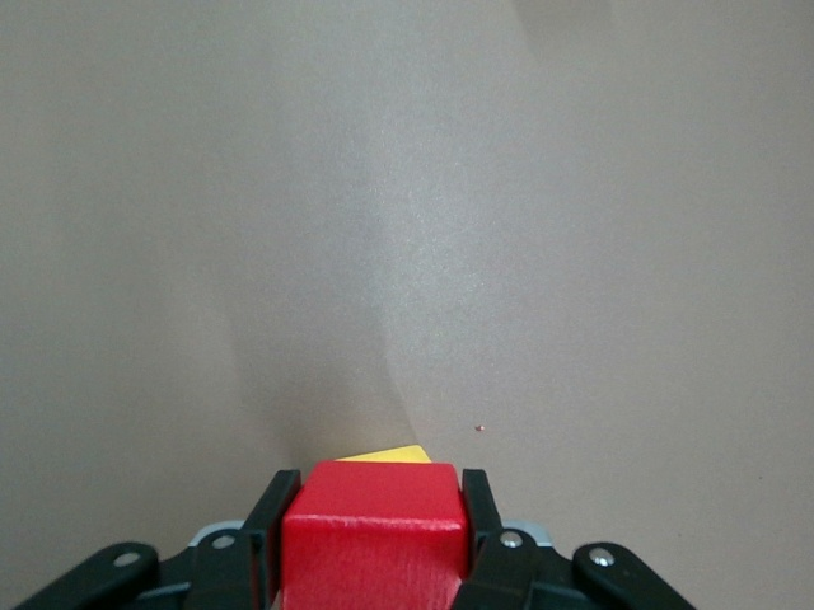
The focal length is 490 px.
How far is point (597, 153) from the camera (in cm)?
25.5
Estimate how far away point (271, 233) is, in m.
0.236
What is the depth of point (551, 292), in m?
0.246
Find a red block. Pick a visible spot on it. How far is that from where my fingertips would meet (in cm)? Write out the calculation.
Where the fingertips would meet: pixel (379, 496), depth ~ 16.4 cm
Red block: pixel (374, 533), depth ~ 12.2 cm
Forward = object depth - fingertip depth = 12.2 - 16.4 = -4.2 cm
Right of the fingertips ~ 0.1 cm
Down from the fingertips ~ -0.7 cm
Distance = sqrt(forward**2 + right**2 + down**2) = sqrt((-4.2)**2 + 0.1**2 + (-0.7)**2) = 4.3 cm
